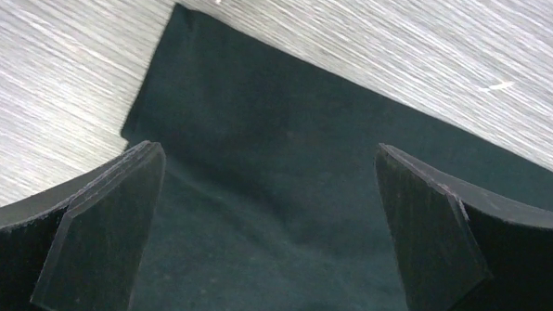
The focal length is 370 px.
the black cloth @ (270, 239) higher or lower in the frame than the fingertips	lower
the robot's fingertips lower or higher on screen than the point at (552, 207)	higher
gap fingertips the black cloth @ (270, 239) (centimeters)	10
